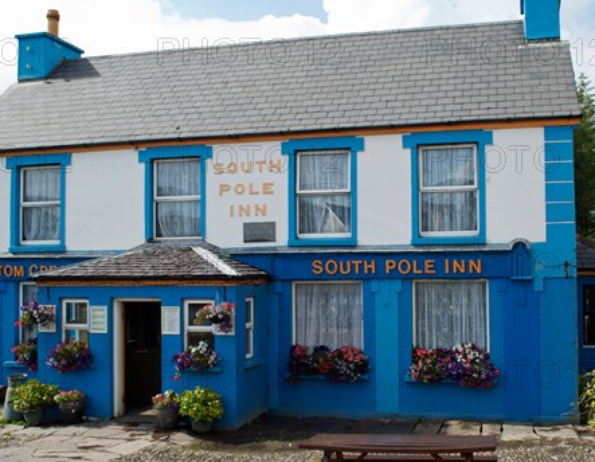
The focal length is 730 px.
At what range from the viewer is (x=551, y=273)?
13.3 m

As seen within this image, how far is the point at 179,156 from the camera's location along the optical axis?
15.2 metres

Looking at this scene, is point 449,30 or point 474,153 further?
point 449,30

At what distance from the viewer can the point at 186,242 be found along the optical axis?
592 inches

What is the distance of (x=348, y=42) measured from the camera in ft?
56.3

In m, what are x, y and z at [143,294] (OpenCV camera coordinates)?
(-2.90, 1.20, 13.69)

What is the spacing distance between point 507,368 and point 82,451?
7547 millimetres

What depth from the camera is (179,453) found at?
1118 cm

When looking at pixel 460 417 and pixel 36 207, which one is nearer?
pixel 460 417

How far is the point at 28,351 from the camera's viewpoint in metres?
15.3

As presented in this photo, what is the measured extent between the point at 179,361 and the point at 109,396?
186 cm

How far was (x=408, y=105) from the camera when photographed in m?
14.5

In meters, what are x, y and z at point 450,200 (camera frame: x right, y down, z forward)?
(2.93, -0.58, 14.07)

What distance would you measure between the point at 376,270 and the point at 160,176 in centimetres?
500

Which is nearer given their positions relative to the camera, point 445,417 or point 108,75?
point 445,417

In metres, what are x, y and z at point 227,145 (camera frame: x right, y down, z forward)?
(-1.43, -1.74, 14.95)

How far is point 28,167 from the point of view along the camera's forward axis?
16.2 metres

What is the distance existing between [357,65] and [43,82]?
8041mm

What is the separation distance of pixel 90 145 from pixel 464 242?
314 inches

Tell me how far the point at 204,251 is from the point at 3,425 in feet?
16.2

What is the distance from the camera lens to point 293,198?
14.6 m
